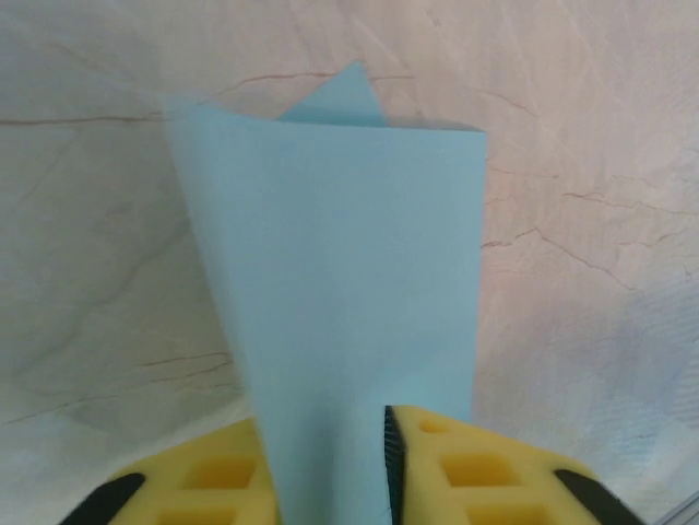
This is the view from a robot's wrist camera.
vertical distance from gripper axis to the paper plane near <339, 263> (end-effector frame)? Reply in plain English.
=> Around 1.1 inches up, I think.
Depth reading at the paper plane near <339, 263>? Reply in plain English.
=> The depth is 4.0 inches.
